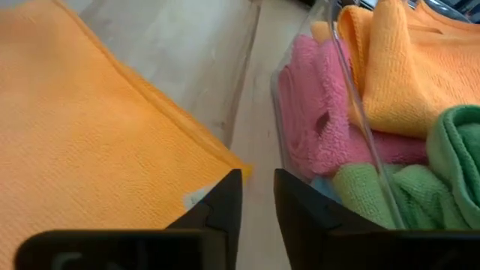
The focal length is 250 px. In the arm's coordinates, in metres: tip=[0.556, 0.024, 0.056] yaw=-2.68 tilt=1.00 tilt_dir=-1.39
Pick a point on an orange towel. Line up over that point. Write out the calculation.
Orange towel: pixel (109, 154)
Spot straight below the gripper: (217, 213)
Error right in the image ≈ -0.070 m
Error up in the image ≈ 0.027 m
Image right, in the arm's axes = (cos(yaw), sin(yaw)) = (cos(-2.68), sin(-2.68)) = (-0.895, -0.445)
Image up, in the arm's axes = (-sin(yaw), cos(yaw)) = (0.445, -0.895)
Move = error right × image right + error up × image up = -0.070 × (-0.895, -0.445) + 0.027 × (0.445, -0.895) = (0.075, 0.007) m
Goal = tip + move = (0.556, 0.024) + (0.075, 0.007) = (0.631, 0.031) m
Distance to move = √(0.075² + 0.007²) = 0.075 m
Lined up before the move (within 0.02 m)? 0.075 ≥ 0.02, so no
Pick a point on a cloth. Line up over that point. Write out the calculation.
Cloth: pixel (325, 141)
Spot straight below the gripper: (217, 213)
Error right in the image ≈ 0.050 m
Error up in the image ≈ 0.036 m
Image right, in the arm's axes = (cos(yaw), sin(yaw)) = (cos(-2.68), sin(-2.68)) = (-0.895, -0.445)
Image up, in the arm's axes = (-sin(yaw), cos(yaw)) = (0.445, -0.895)
Move = error right × image right + error up × image up = 0.050 × (-0.895, -0.445) + 0.036 × (0.445, -0.895) = (-0.029, -0.054) m
Goal = tip + move = (0.556, 0.024) + (-0.029, -0.054) = (0.527, -0.030) m
Distance to move = √((-0.029)² + (-0.054)²) = 0.061 m
Lined up before the move (within 0.02 m)? 0.061 ≥ 0.02, so no
